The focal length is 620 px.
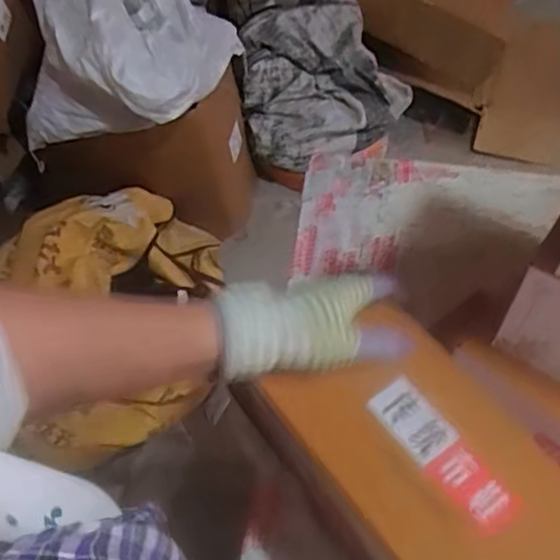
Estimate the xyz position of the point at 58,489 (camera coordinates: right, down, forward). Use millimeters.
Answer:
(-94, 89, 253)

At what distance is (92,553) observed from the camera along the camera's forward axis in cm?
24.5

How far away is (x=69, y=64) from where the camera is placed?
1293 mm

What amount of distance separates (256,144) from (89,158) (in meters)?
0.476

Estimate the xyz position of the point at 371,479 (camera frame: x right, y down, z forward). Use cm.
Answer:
(7.8, 17.0, 50.8)

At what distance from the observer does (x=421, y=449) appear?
44.4 cm

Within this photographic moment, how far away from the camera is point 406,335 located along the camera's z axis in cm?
49.1

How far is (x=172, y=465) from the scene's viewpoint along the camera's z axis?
1.521 meters

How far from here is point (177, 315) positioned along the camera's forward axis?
1.361 feet

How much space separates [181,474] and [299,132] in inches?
39.56

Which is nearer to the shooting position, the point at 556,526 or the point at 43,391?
the point at 43,391

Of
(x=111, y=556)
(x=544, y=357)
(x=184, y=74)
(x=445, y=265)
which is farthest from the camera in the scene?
(x=184, y=74)

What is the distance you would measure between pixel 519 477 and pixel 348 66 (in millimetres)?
1614

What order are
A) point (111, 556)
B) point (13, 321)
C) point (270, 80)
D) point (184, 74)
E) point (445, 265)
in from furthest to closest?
1. point (270, 80)
2. point (184, 74)
3. point (445, 265)
4. point (13, 321)
5. point (111, 556)

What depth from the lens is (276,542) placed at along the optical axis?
59.9 cm

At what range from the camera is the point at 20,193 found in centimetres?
184.5

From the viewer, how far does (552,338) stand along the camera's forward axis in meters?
0.451

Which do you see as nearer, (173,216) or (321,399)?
(321,399)

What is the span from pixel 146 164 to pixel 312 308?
1377 millimetres

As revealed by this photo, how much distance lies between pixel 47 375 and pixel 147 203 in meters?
1.221

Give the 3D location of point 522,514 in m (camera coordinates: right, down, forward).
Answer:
(0.197, 0.190, 0.483)

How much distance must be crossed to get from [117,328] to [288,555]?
327 millimetres

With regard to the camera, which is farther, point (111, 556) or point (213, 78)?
point (213, 78)
